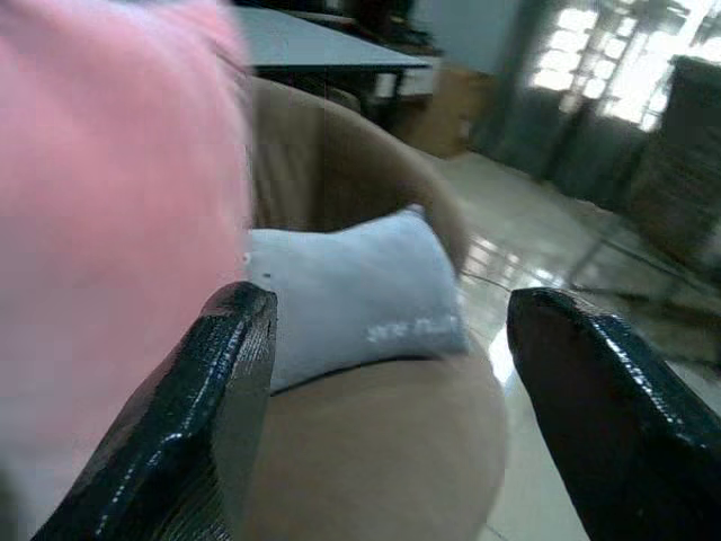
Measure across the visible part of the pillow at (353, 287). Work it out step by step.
Real size ~ 18.8 cm
Endpoints: (342, 231), (369, 362)
Apparent size = sqrt((369 - 342)**2 + (362 - 231)**2) = 134 px
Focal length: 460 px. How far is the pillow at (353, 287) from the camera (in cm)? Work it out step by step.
Distance from the camera = focal length * real size / apparent size = 460 * 18.8 / 134 = 64.5 cm
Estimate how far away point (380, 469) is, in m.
0.531
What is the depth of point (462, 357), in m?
0.706
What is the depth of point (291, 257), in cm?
59.9
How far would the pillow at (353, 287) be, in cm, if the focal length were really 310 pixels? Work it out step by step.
Distance from the camera = focal length * real size / apparent size = 310 * 18.8 / 134 = 43.5 cm
